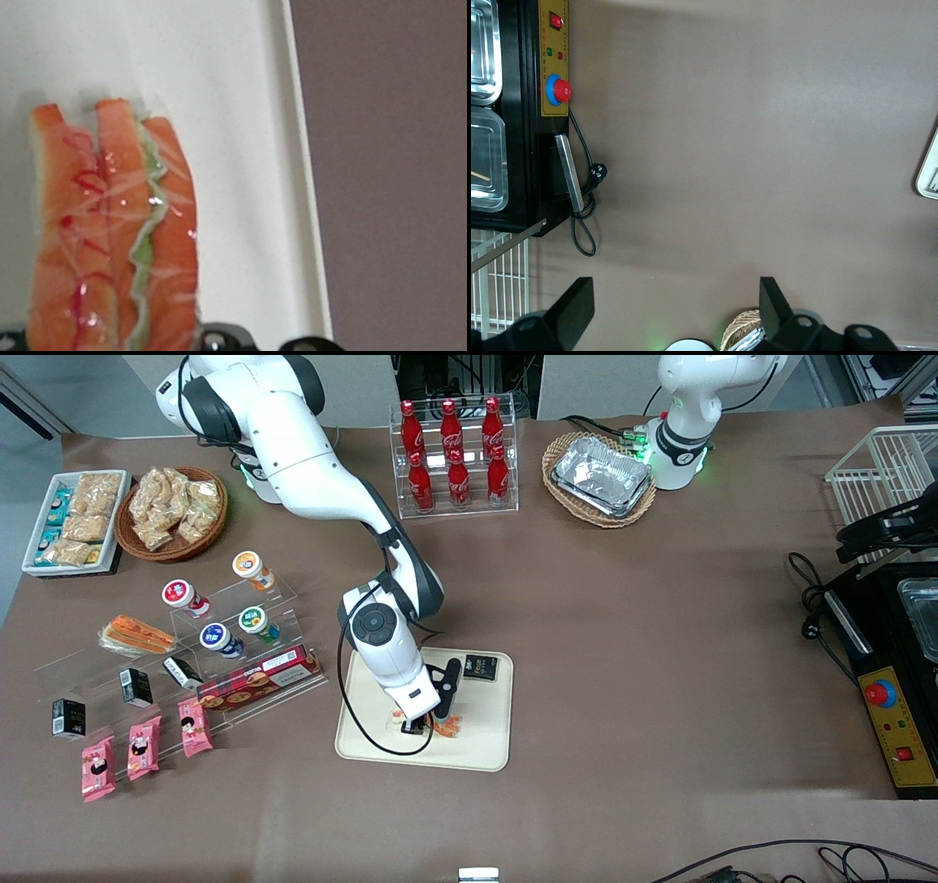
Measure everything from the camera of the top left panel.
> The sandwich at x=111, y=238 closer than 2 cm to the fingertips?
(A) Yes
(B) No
(B) No
